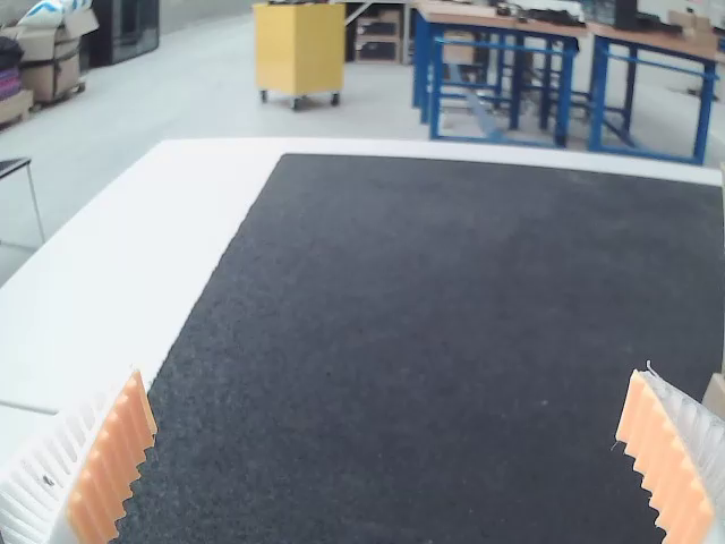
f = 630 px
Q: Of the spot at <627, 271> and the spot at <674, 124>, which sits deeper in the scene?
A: The spot at <674, 124>.
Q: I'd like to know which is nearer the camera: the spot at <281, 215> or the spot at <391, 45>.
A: The spot at <281, 215> is in front.
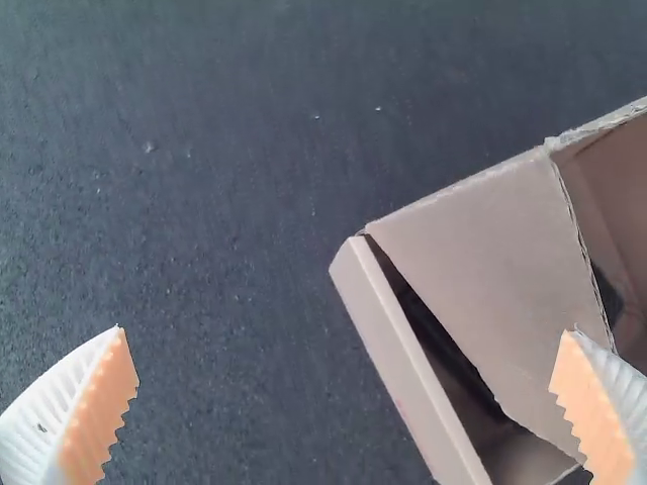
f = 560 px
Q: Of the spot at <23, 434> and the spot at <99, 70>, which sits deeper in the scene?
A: The spot at <99, 70>.
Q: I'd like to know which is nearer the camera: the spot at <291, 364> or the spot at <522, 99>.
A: The spot at <291, 364> is in front.
